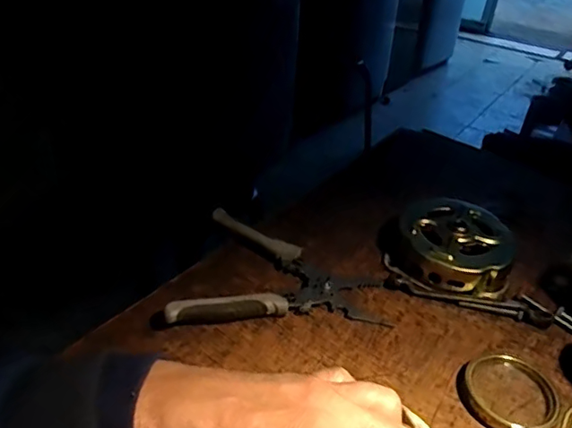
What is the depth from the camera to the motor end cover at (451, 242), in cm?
50.3
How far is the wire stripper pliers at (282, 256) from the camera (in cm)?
47.1
